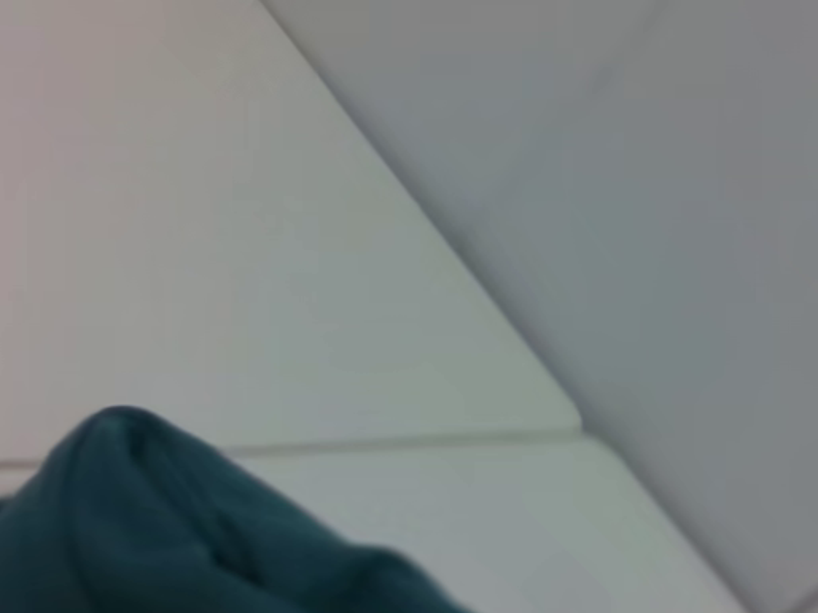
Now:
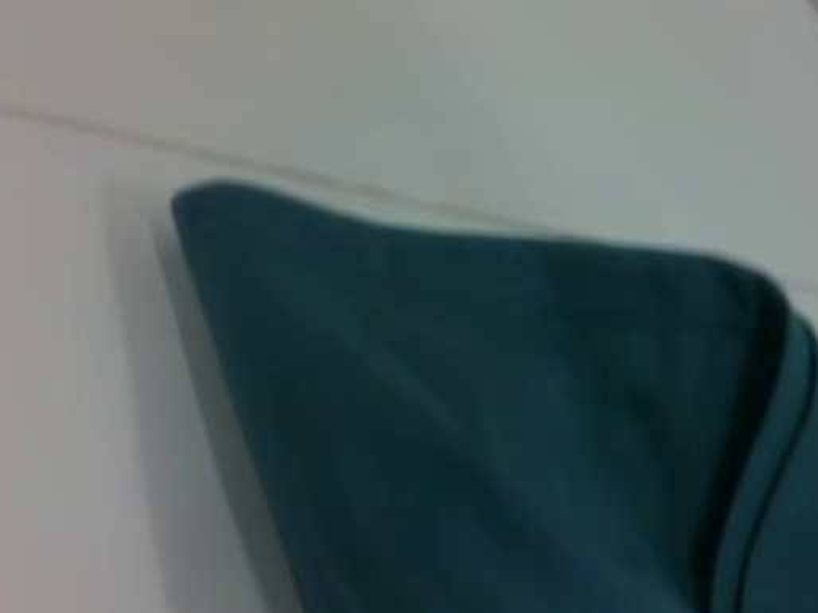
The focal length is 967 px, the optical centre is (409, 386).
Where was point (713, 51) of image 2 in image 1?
[203, 178]
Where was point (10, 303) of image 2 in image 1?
out of view
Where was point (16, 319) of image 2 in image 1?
out of view
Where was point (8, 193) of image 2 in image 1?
out of view
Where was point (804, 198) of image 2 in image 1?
[291, 334]
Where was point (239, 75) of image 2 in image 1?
out of view
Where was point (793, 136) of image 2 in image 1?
[291, 262]
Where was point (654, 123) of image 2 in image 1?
[94, 282]
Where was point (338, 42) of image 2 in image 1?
out of view
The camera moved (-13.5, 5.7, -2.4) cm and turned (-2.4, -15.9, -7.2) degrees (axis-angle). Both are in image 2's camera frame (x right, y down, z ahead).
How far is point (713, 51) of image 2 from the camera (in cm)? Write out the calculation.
In image 1: (203, 178)
Lens distortion: small
Without the rotation = (203, 178) rotated by (2.4, 15.9, 7.2) degrees = (503, 132)
Shift in x = 503 - 713 = -210 px
Pixels from centre = 503 - 409 = 94 px
Depth = (focal length * move right - pixels from centre * move ahead) / shift = (967 * (-13.5) - 94 * (-2.4)) / (-210) = (-13054.5 - (-225.6)) / (-210) = -12828.9 / (-210) = 61.1 cm
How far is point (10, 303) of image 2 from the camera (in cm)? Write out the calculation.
In image 1: out of view, so can't triangulate
Depth by eye: about 22.6 cm
